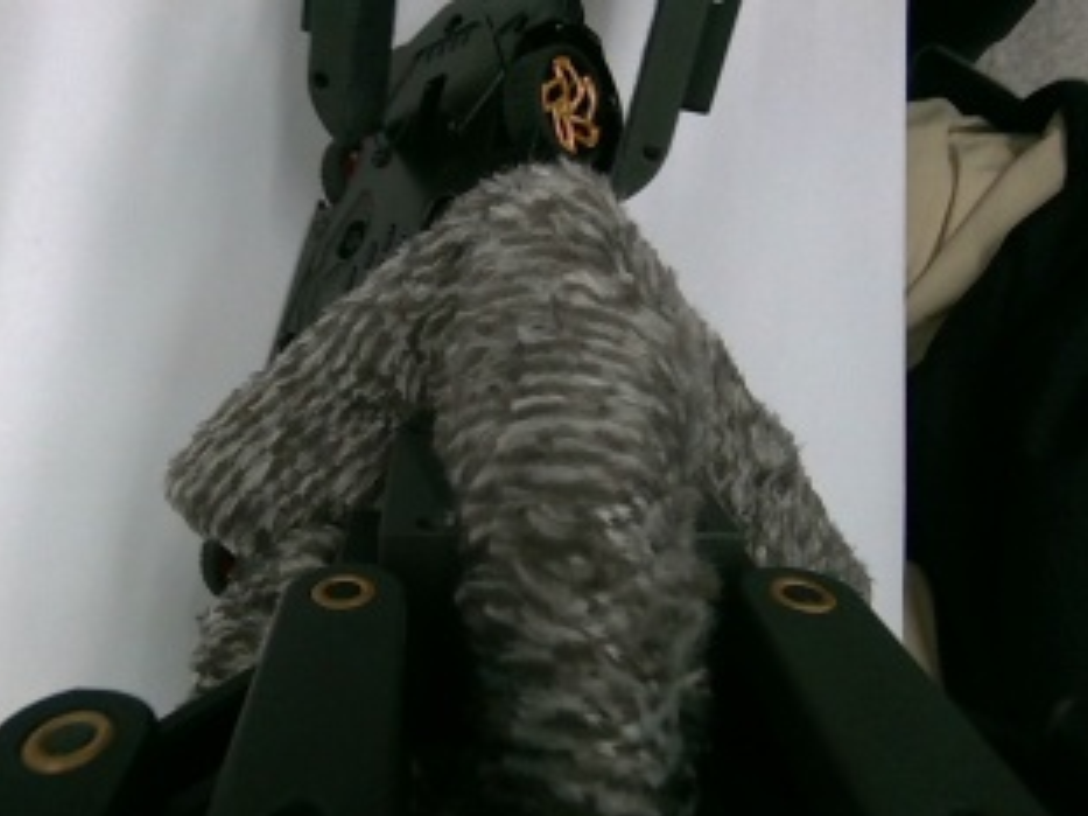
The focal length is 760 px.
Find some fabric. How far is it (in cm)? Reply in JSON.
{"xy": [1054, 390], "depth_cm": 24.5}
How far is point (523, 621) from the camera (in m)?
0.069
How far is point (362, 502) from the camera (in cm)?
9.6
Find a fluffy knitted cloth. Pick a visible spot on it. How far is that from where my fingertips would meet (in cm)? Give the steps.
Where the fingertips would meet: at (523, 470), depth ~ 11.4 cm
Fluffy knitted cloth: at (523, 327), depth ~ 7.9 cm
Ahead = object depth - fingertip depth = 7.9 - 11.4 = -3.5 cm
Right of the fingertips ~ -0.3 cm
Down from the fingertips ~ -1.7 cm
Distance = sqrt(ahead**2 + right**2 + down**2) = sqrt((-3.5)**2 + (-0.3)**2 + (-1.7)**2) = 3.9 cm
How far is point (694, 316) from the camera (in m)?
0.089
